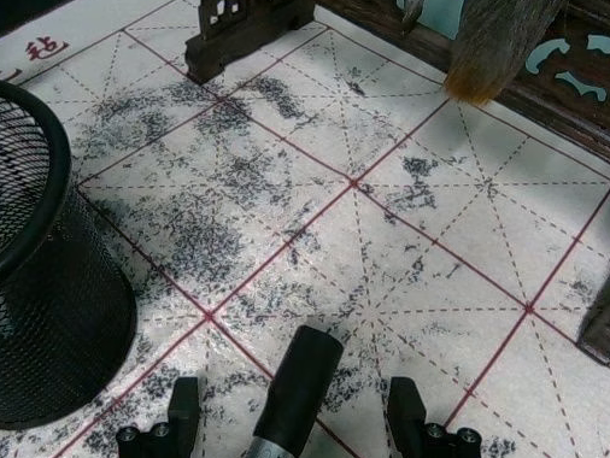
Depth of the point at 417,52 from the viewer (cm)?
22.6 cm.

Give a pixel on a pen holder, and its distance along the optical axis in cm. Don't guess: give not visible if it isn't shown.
5,313, 11.6 cm

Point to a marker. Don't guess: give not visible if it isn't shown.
292,412

